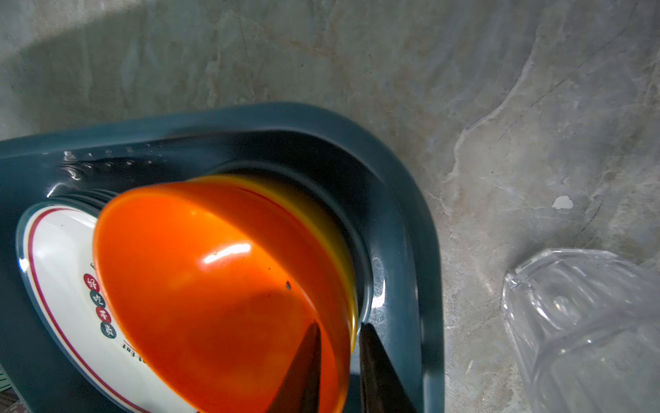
**With respect to the gripper, is the orange bowl near [221, 274] located on the left or on the right?**
left

**What advance is still needed to bring the fingertips level with the orange bowl near [221, 274]?**
4 centimeters

